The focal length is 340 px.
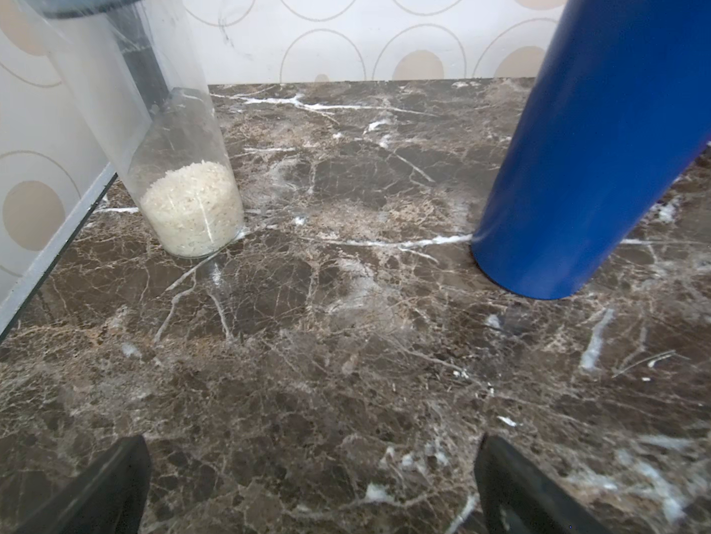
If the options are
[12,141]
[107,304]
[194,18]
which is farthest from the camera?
[194,18]

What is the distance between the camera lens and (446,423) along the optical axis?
0.168 meters

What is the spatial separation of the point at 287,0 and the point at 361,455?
401 millimetres

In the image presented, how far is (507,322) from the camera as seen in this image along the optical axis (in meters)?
0.200

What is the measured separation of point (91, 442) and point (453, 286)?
0.211 metres

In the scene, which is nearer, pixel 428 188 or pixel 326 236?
pixel 326 236

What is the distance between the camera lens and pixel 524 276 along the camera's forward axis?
20.1 centimetres

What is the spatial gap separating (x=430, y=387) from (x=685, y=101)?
136 mm

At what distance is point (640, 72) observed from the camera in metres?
0.118

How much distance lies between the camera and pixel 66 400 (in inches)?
6.37

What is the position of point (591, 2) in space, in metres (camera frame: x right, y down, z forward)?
(0.075, -0.080, 0.120)

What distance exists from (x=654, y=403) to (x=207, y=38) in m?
0.478

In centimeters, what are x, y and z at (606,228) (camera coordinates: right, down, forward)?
(11.0, -1.6, 16.7)

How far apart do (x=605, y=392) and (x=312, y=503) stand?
0.483ft

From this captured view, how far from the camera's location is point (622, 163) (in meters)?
0.139

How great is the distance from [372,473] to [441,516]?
3.1cm

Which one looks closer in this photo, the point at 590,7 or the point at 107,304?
the point at 590,7

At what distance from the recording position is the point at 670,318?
0.675 ft

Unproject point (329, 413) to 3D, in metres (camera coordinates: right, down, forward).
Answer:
(-0.014, 0.068, 0.167)

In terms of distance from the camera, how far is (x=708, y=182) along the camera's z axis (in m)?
0.271

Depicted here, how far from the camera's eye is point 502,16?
0.366 meters

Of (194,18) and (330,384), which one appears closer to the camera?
(330,384)

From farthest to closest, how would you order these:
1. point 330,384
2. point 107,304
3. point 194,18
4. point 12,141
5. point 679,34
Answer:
point 194,18 > point 12,141 > point 107,304 > point 330,384 > point 679,34
